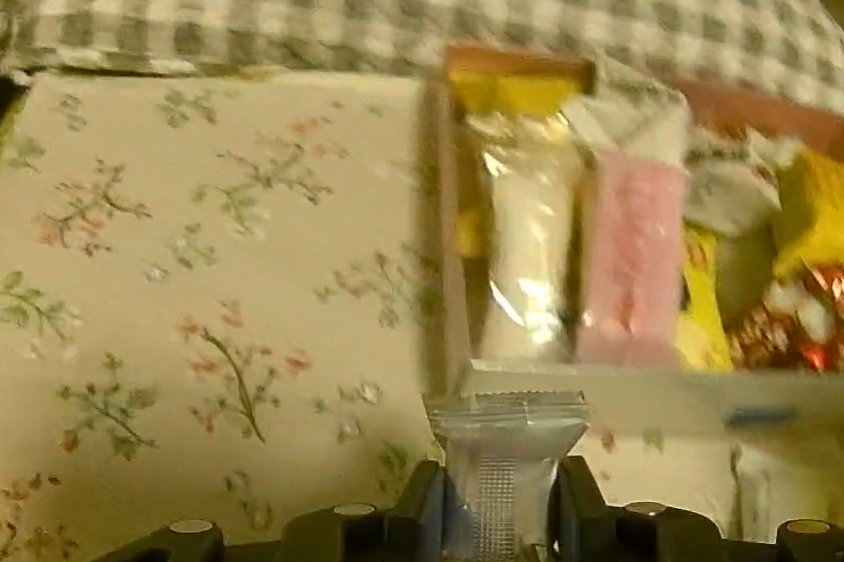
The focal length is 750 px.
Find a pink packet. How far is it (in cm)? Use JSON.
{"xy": [636, 199], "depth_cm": 28.3}
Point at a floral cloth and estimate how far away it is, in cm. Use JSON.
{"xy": [190, 317], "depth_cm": 27.4}
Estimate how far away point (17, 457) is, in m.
0.217
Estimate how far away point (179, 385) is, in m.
0.255
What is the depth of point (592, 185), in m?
0.293
